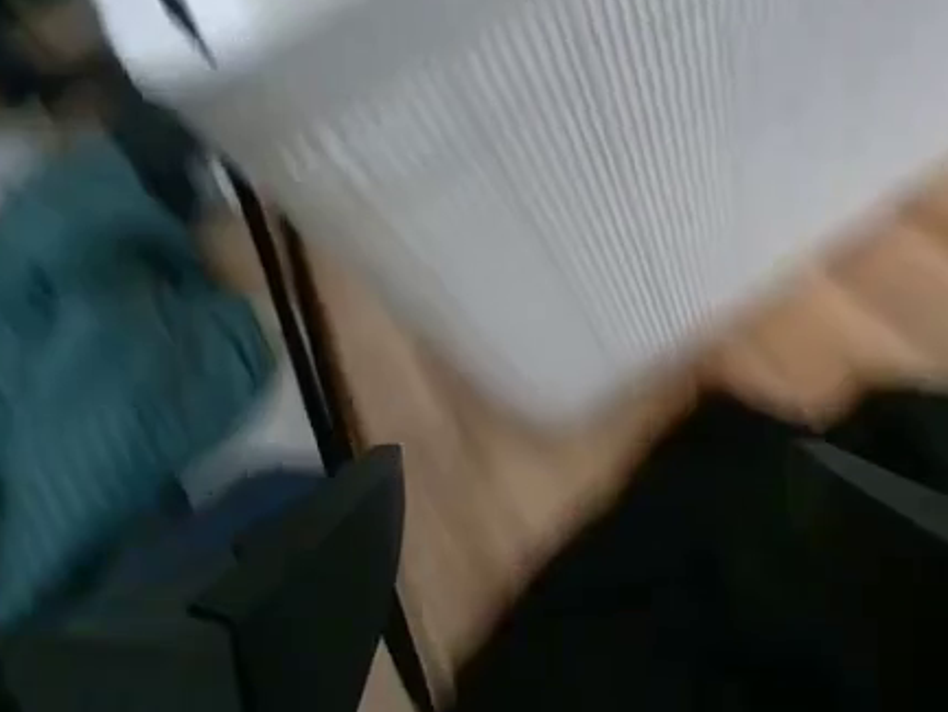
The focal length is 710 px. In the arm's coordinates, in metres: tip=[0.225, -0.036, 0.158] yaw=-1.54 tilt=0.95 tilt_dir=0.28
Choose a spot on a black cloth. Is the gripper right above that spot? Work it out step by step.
Black cloth: pixel (655, 642)
Where the gripper would land: (729, 639)
Error right in the picture ≈ -0.025 m
Error up in the picture ≈ 0.001 m
Picture right, in the arm's axes = (cos(yaw), sin(yaw)) = (cos(-1.54), sin(-1.54)) = (0.031, -1.000)
Picture up, in the arm's axes = (-sin(yaw), cos(yaw)) = (1.000, 0.031)
Move = error right * picture right + error up * picture up = -0.025 * (0.031, -1.000) + 0.001 * (1.000, 0.031) = (0.000, 0.025) m
Target = tip + move = (0.225, -0.036) + (0.000, 0.025) = (0.225, -0.011) m
Length of the move = sqrt(0.000^2 + 0.025^2) = 0.025 m
Lined up (within 0.02 m)? 0.025 >= 0.02, so no
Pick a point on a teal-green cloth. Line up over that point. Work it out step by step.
Teal-green cloth: pixel (82, 364)
Where the gripper would land: (729, 639)
Error right in the picture ≈ -0.241 m
Error up in the picture ≈ 0.107 m
Picture right, in the arm's axes = (cos(yaw), sin(yaw)) = (cos(-1.54), sin(-1.54)) = (0.031, -1.000)
Picture up, in the arm's axes = (-sin(yaw), cos(yaw)) = (1.000, 0.031)
Move = error right * picture right + error up * picture up = -0.241 * (0.031, -1.000) + 0.107 * (1.000, 0.031) = (0.100, 0.244) m
Target = tip + move = (0.225, -0.036) + (0.100, 0.244) = (0.325, 0.208) m
Length of the move = sqrt(0.100^2 + 0.244^2) = 0.264 m
Lined up to begin with (within 0.02 m)? 0.264 >= 0.02, so no
